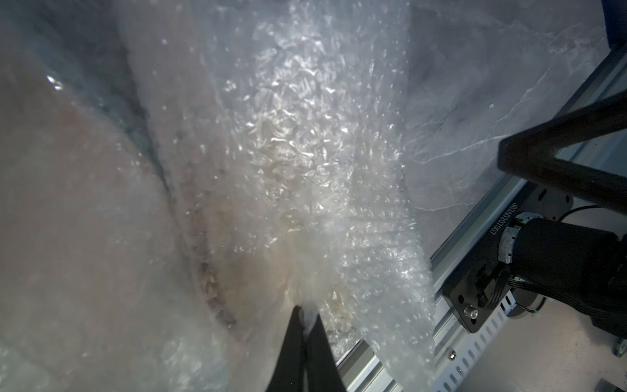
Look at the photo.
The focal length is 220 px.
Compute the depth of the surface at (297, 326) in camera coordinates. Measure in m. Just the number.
0.080
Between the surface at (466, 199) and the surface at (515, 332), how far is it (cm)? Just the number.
20.1
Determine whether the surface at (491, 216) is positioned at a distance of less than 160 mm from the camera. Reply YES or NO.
NO.
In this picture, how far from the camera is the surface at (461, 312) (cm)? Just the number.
23.1
